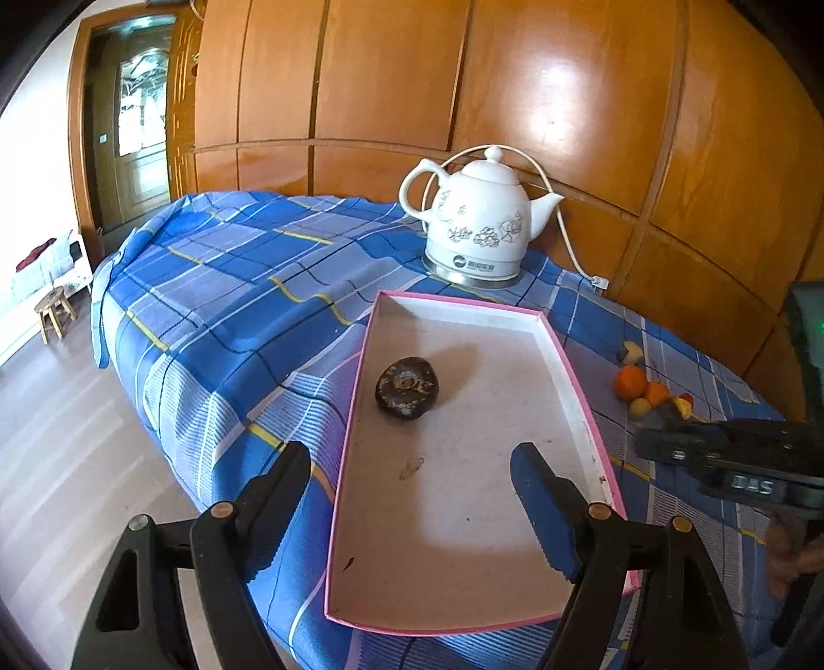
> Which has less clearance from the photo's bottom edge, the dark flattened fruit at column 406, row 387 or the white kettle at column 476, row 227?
the dark flattened fruit
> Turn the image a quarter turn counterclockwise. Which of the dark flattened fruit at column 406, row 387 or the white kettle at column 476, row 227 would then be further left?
the white kettle
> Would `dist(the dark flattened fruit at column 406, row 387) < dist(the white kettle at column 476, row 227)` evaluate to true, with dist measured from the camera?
yes
